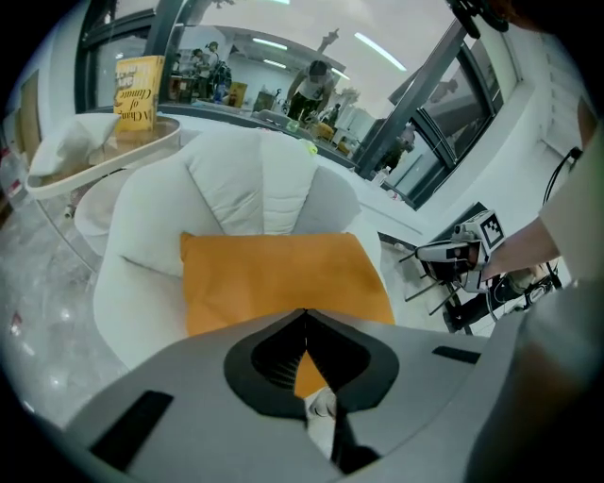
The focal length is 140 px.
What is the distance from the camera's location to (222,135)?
315 millimetres

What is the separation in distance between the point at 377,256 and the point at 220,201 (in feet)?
1.920

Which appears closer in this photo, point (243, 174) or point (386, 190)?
point (243, 174)

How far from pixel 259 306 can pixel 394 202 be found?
4.397 feet

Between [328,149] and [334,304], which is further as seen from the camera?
[328,149]

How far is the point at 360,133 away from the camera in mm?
3816

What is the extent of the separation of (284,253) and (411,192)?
6.076ft

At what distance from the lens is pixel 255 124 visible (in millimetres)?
705

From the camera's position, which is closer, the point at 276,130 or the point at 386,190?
the point at 276,130

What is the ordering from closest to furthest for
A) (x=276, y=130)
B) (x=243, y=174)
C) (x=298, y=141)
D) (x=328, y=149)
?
(x=243, y=174), (x=298, y=141), (x=276, y=130), (x=328, y=149)

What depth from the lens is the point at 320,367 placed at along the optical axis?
0.082 metres

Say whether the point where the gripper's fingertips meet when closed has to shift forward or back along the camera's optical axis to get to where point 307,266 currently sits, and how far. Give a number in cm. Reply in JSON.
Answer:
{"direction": "forward", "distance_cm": 19.8}

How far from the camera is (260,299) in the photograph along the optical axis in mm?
226

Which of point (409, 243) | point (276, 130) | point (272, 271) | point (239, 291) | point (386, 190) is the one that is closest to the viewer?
point (239, 291)

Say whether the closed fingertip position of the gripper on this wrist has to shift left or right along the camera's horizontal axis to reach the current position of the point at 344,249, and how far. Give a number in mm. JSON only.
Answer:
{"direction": "right", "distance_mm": 117}

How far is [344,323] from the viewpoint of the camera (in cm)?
7.7

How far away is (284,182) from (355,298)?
1.367ft

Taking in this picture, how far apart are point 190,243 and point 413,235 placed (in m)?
1.805

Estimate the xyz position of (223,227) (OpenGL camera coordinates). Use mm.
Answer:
(-236, 38, -395)

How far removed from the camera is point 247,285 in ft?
0.754

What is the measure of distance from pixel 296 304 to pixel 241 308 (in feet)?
0.318

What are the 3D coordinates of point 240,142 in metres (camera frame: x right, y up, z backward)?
(-0.181, 0.286, -0.351)

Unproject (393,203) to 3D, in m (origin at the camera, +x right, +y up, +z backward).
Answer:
(0.765, 0.313, -1.063)

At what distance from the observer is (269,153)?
0.423 metres

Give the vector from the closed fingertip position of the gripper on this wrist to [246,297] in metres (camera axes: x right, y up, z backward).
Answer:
(-0.100, -0.042, -0.109)

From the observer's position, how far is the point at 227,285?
0.217 m

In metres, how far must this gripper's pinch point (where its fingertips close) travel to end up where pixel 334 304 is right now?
0.193
